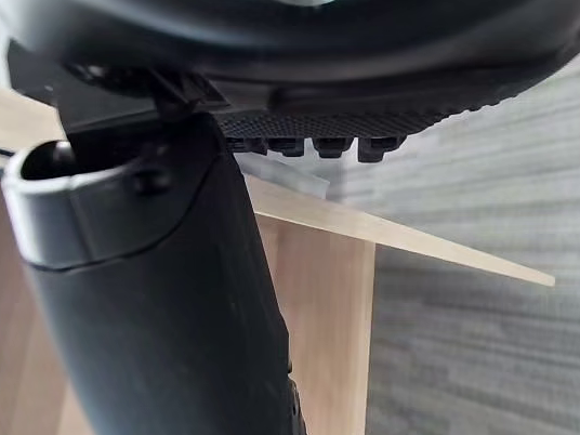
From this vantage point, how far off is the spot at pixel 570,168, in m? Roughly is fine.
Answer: 0.61
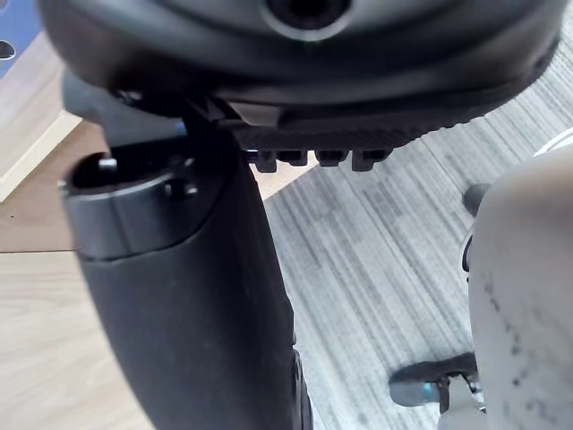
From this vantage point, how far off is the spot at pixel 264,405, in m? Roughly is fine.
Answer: 0.07
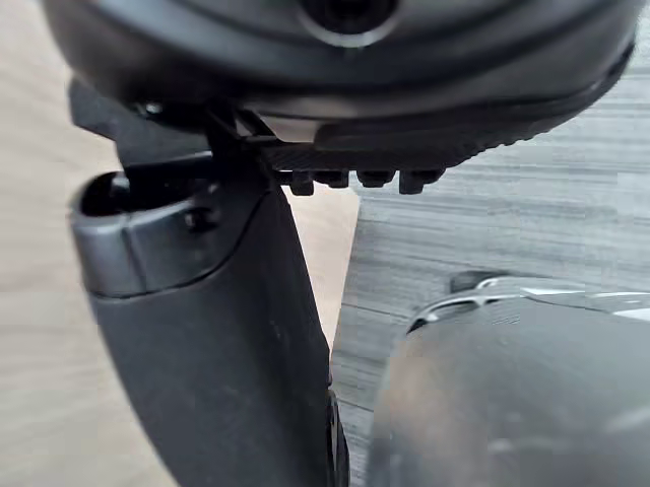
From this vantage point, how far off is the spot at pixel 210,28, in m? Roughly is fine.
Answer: 0.04
